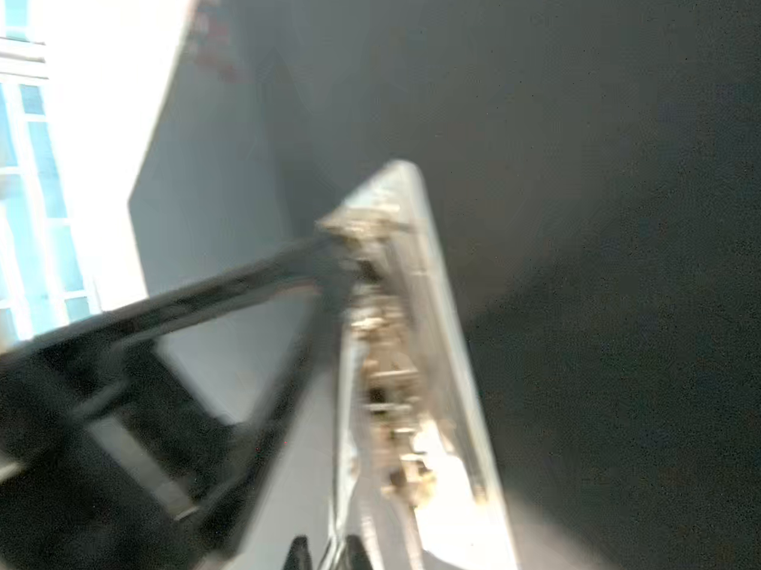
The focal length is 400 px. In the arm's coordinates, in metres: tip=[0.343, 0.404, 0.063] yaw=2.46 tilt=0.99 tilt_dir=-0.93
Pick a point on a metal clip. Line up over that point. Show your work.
Metal clip: at (391, 374)
Going straight down, the gripper lands at: (430, 491)
Error right in the picture: about -0.015 m
Error up in the picture: about 0.029 m
Picture right, in the arm's axes = (cos(yaw), sin(yaw)) = (cos(2.46), sin(2.46)) = (-0.777, 0.630)
Picture up, in the arm's axes = (-sin(yaw), cos(yaw)) = (-0.630, -0.777)
Move = error right * picture right + error up * picture up = -0.015 * (-0.777, 0.630) + 0.029 * (-0.630, -0.777) = (-0.007, -0.032) m
New position = tip + move = (0.343, 0.404) + (-0.007, -0.032) = (0.336, 0.372) m
Length of the move = sqrt((-0.007)^2 + (-0.032)^2) = 0.033 m
Lined up before moving (within 0.02 m)? 0.033 >= 0.02, so no
